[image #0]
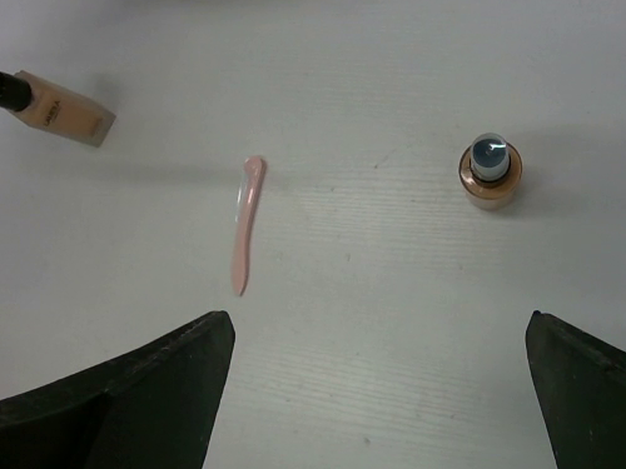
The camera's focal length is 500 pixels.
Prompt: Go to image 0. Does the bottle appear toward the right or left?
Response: left

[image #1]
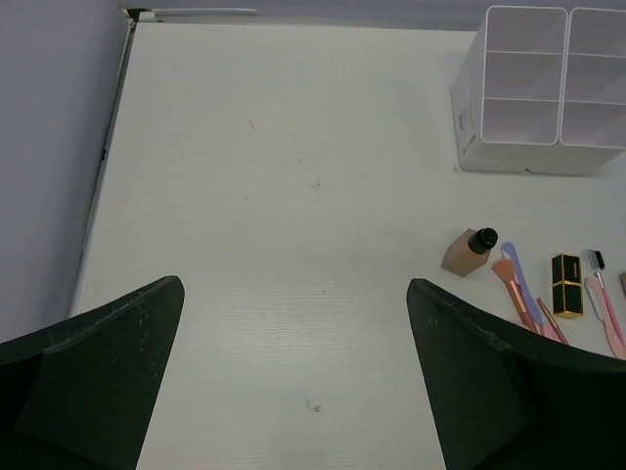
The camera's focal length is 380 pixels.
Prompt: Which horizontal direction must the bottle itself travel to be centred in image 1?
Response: left

